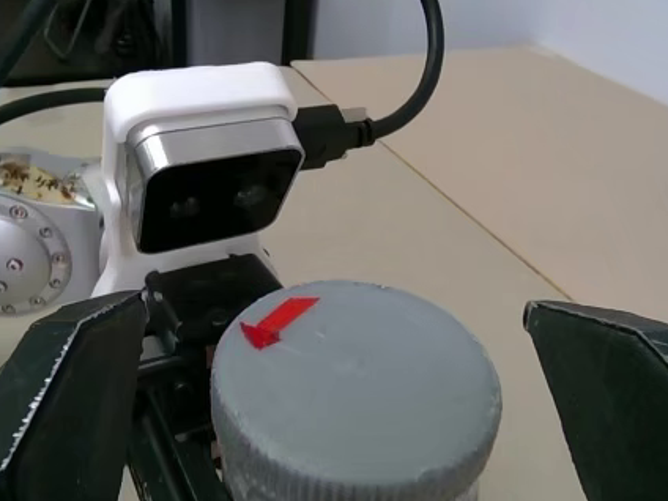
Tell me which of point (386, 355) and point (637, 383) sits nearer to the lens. Point (637, 383)
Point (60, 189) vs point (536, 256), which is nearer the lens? Point (60, 189)
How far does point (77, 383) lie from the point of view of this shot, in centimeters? 6.9 centimetres
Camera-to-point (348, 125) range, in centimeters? 18.3 centimetres
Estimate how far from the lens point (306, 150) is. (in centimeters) 17.9 centimetres
